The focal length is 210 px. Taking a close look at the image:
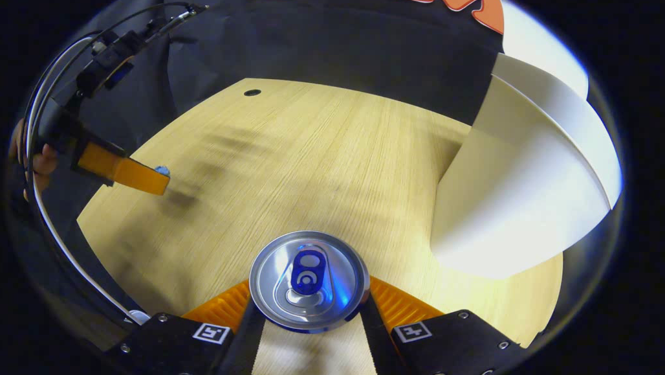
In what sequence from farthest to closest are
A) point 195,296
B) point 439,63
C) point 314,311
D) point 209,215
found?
1. point 439,63
2. point 209,215
3. point 195,296
4. point 314,311

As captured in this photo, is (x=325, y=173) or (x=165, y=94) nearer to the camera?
(x=325, y=173)

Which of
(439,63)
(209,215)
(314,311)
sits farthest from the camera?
(439,63)

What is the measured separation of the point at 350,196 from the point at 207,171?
0.706 ft

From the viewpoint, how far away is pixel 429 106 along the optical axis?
46.9 cm

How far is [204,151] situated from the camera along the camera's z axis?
29.9cm

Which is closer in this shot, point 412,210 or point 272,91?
point 412,210

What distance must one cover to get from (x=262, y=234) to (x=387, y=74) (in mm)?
481

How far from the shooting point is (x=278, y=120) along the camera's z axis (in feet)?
1.214

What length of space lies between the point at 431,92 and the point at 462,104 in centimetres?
9.0

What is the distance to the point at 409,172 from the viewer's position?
30.4 centimetres

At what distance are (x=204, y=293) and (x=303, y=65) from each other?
1.881 ft

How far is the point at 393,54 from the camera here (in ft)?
1.208

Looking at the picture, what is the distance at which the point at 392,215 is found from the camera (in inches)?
9.96

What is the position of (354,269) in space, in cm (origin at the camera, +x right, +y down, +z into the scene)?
(1.4, 5.5, 11.3)

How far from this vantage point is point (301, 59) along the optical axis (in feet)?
1.424

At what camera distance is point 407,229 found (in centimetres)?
24.2

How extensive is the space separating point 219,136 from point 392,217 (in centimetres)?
32.6

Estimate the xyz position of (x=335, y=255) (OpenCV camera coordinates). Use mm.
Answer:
(2, 46, 118)

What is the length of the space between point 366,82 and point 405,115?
0.497 feet

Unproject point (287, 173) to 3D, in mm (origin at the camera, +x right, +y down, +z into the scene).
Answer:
(-62, -22, 283)

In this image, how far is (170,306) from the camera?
142mm

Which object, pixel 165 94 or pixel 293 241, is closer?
pixel 293 241
